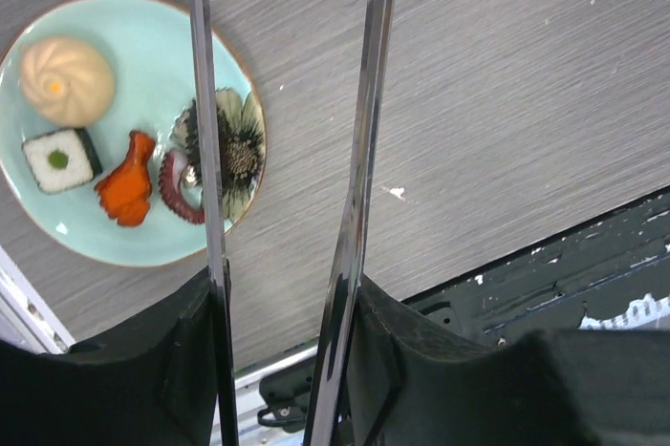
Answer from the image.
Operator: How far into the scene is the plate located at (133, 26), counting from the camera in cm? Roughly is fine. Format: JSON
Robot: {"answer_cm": 28}
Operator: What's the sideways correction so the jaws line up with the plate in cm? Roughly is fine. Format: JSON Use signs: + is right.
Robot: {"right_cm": -10}
